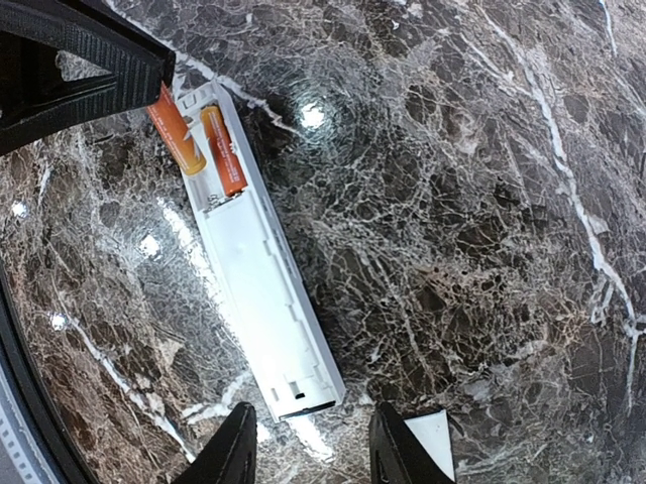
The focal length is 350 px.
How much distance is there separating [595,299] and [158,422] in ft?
0.765

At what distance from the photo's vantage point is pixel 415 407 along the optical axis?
138mm

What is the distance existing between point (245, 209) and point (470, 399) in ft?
0.419

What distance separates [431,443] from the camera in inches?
5.21

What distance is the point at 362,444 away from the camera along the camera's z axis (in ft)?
0.463

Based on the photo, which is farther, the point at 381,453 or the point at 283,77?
the point at 283,77

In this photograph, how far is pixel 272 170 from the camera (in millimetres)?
157

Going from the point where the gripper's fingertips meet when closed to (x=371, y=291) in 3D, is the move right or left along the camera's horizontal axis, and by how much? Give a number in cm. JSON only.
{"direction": "right", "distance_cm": 2.4}

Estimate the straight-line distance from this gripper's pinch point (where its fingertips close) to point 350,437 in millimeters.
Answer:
64

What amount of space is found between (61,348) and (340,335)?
18.3 centimetres

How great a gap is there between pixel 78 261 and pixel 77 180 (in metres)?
0.051

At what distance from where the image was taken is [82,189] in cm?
18.1

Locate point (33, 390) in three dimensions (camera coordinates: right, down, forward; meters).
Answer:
(-0.210, 0.111, 0.184)

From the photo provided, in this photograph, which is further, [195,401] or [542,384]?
[195,401]

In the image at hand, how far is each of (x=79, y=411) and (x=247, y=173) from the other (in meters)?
0.194

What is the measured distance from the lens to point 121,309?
169 millimetres

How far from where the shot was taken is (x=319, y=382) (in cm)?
12.4

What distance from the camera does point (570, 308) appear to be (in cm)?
12.6

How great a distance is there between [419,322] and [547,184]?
87mm

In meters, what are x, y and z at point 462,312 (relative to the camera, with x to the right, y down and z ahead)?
(0.064, 0.030, 0.137)

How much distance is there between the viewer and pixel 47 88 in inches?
4.03

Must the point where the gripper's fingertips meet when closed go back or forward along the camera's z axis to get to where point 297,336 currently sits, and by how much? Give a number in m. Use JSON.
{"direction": "forward", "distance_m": 0.033}

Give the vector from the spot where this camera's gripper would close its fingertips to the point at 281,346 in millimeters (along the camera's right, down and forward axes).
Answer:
(-13, -13, 33)

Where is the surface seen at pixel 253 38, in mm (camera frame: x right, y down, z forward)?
(-33, -111, 164)
